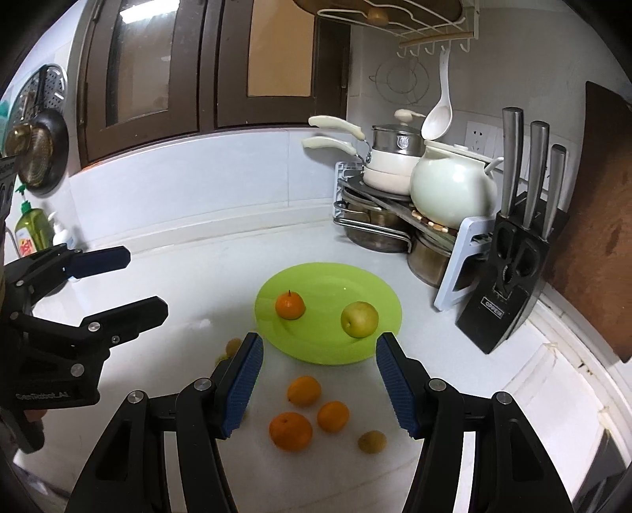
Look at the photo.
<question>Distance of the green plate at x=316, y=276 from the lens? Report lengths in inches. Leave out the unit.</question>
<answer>17.0</answer>
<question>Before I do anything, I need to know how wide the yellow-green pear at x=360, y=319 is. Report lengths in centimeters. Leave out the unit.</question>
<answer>5.1</answer>
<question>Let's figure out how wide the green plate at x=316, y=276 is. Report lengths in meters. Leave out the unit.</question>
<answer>0.217</answer>
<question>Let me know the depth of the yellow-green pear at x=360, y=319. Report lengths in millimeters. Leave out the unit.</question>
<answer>304</answer>
